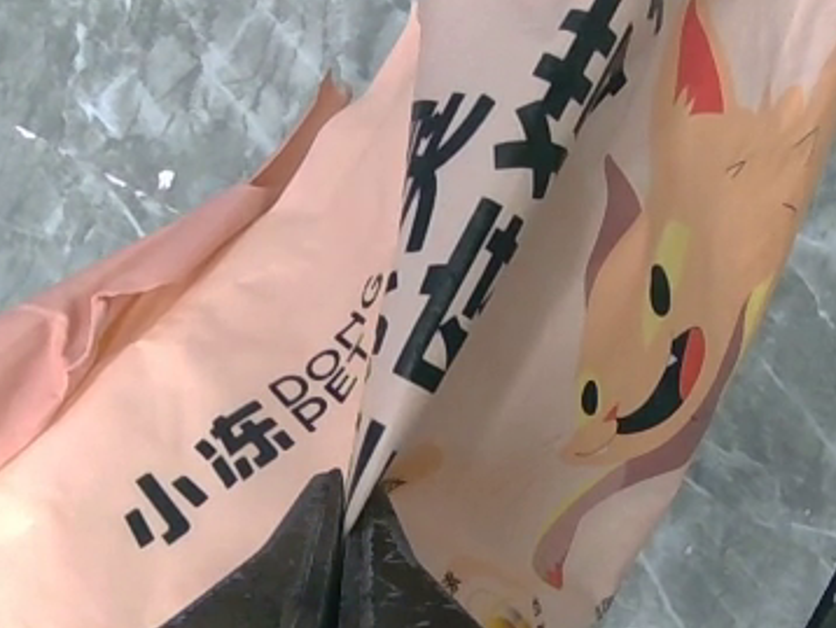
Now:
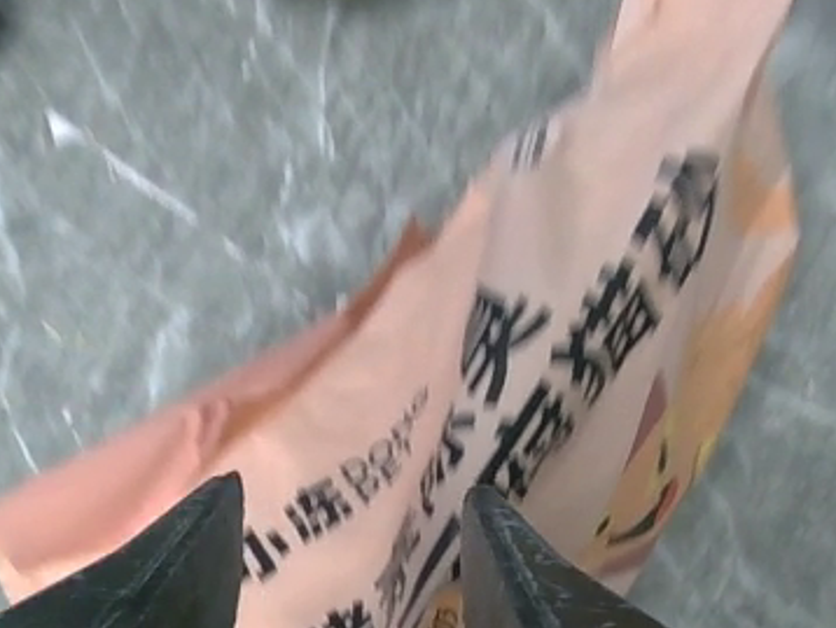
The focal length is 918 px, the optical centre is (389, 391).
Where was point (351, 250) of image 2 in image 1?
[168, 115]
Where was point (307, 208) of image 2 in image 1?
[108, 73]
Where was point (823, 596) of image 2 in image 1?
[765, 433]
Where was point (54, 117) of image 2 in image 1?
out of view
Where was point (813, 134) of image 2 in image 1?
out of view
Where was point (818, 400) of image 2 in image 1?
hidden
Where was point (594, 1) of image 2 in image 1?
out of view
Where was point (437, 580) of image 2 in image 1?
moved
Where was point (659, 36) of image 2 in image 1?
out of view
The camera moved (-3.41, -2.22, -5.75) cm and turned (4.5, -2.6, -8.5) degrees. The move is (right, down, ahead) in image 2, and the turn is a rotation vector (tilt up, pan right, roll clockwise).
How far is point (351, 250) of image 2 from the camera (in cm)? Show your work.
Match in image 1: (168, 115)
Lens distortion: small
With the camera's turn undone = (168, 115) rotated by (-4.5, 2.6, 8.5) degrees = (252, 168)
Parallax in x = 252 - 351 = -99 px
Pixels from centre = 252 - 389 = -137 px
Depth = (focal length · move right - pixels from centre · move ahead) / parallax = (918 · (-3.41) - (-137) · (-5.75)) / (-99) = (-3130.38 - 787.75) / (-99) = -3918.13 / (-99) = 39.6 cm
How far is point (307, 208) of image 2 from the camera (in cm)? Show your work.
Match in image 1: (108, 73)
Lens distortion: small
With the camera's turn undone = (108, 73) rotated by (-4.5, 2.6, 8.5) degrees = (202, 121)
Parallax in x = 202 - 307 = -105 px
Pixels from centre = 202 - 389 = -187 px
Depth = (focal length · move right - pixels from centre · move ahead) / parallax = (918 · (-3.41) - (-187) · (-5.75)) / (-105) = (-3130.38 - 1075.25) / (-105) = -4205.63 / (-105) = 40.1 cm
